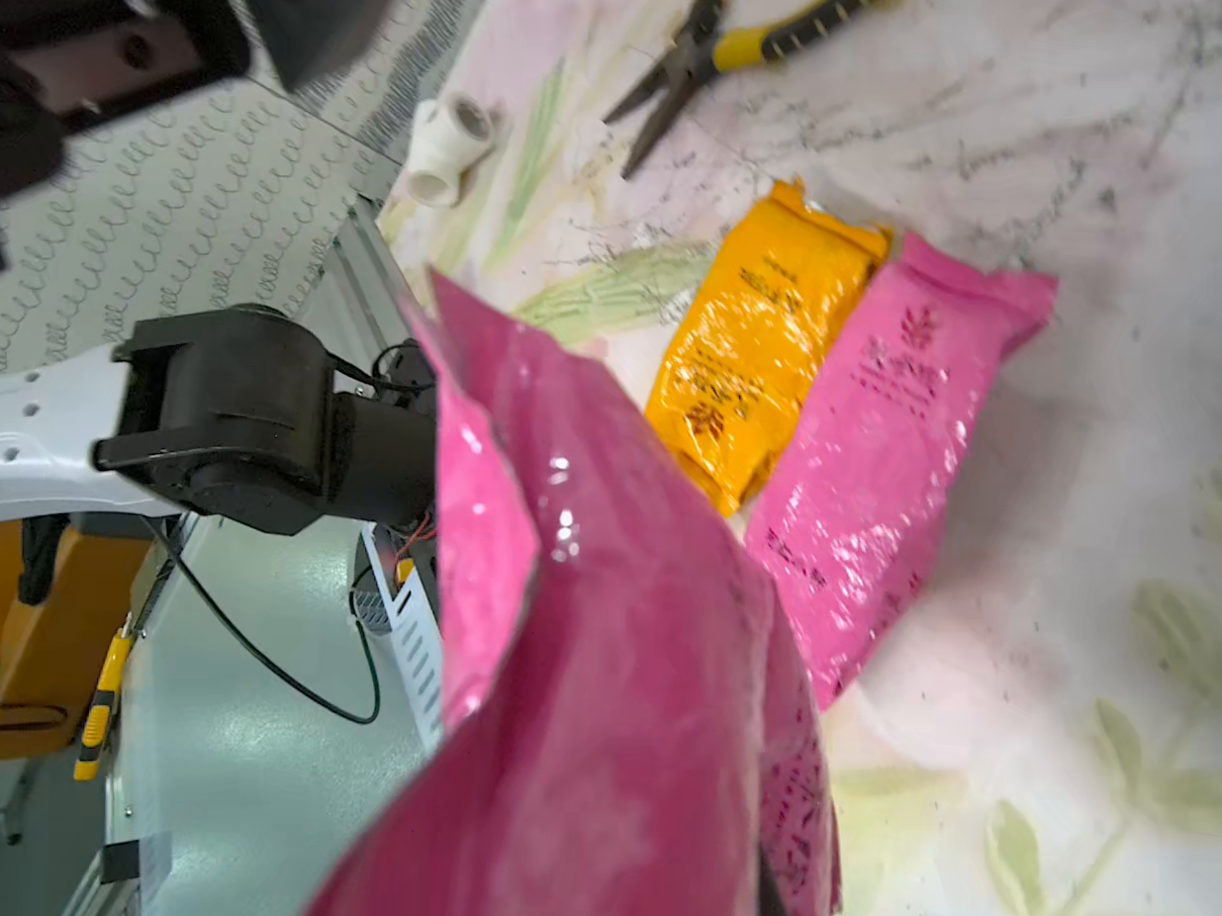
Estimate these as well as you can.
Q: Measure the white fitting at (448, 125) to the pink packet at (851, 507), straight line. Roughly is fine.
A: 36 centimetres
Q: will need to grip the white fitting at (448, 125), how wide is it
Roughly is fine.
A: 5 centimetres
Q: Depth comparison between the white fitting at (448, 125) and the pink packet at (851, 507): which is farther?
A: The white fitting
